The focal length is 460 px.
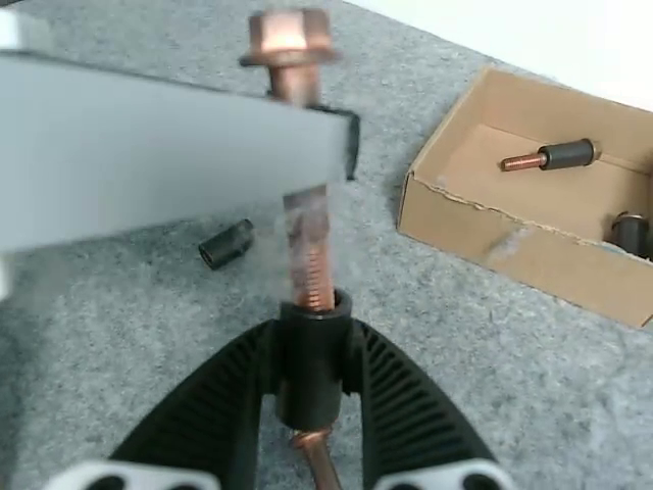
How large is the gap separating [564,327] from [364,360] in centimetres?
19.2

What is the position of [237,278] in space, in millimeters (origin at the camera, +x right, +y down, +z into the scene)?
(-60, 19, 274)

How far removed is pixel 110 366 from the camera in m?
0.236

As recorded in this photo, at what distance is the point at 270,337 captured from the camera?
0.363ft

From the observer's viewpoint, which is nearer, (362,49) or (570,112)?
(570,112)

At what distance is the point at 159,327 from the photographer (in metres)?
0.252

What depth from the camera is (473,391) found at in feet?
0.756

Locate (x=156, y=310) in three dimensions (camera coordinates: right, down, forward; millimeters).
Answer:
(-102, 37, 258)

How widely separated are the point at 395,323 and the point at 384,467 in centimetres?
17.8

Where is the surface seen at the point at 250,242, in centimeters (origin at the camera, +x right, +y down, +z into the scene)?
(-5.4, -0.2, 28.4)

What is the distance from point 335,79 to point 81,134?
1.314 ft

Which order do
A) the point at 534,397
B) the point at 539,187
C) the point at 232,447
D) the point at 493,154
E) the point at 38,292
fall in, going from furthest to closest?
1. the point at 493,154
2. the point at 539,187
3. the point at 38,292
4. the point at 534,397
5. the point at 232,447

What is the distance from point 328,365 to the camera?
0.113m

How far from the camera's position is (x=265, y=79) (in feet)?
1.398

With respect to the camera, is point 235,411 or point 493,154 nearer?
point 235,411

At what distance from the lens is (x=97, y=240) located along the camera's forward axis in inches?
11.50

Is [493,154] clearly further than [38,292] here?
Yes

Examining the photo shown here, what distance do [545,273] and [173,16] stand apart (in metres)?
0.474

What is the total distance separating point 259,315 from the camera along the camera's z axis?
0.257 metres

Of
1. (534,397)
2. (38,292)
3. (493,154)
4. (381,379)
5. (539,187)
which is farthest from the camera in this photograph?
(493,154)

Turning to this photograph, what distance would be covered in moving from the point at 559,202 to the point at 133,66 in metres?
0.390

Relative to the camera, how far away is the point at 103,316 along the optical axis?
25.5cm

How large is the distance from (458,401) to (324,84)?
306 millimetres
